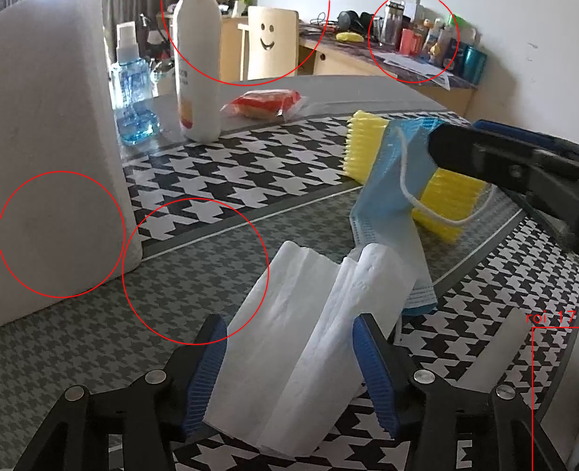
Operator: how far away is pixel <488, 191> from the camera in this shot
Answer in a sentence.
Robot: I'd estimate 255 mm.
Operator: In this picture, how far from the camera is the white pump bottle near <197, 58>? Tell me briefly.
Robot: About 188 mm.
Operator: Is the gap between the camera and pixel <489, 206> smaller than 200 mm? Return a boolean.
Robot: false
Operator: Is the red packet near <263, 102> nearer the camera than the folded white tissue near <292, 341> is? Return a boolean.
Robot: false
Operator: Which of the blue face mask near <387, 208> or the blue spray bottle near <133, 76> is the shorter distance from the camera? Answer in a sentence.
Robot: The blue face mask is closest.
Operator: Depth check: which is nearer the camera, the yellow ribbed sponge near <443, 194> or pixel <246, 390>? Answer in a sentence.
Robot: I'd say pixel <246, 390>.
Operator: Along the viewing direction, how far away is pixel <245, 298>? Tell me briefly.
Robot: Around 146 mm.
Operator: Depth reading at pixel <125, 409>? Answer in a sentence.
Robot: It's roughly 60 mm from the lens.
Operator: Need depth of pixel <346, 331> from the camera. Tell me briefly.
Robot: Depth: 114 mm.
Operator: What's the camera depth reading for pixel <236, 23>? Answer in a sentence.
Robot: Its depth is about 1225 mm.
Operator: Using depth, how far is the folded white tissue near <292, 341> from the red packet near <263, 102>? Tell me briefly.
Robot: Estimated: 238 mm.
